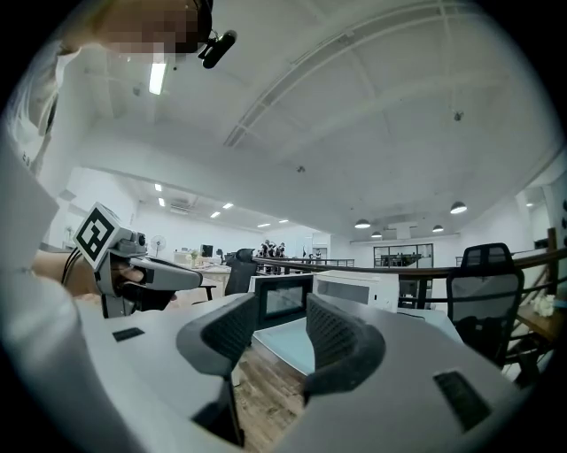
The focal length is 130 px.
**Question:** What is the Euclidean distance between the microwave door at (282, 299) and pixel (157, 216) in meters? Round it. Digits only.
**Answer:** 7.4

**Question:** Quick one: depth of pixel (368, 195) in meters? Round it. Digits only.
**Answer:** 4.4

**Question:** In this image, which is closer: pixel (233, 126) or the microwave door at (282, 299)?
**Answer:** microwave door at (282, 299)

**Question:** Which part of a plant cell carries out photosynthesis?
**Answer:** The chloroplast

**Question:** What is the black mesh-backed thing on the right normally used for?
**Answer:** Sitting at a desk

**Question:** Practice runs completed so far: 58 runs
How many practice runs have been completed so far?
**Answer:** 58 runs

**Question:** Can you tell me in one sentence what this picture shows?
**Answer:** A fisheye view of a bright, white indoor workspace, with dark gripper fingers in front, a second gripper device with a marker cube on the left, and an office chair on the right.

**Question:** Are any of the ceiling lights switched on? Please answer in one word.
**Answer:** Yes

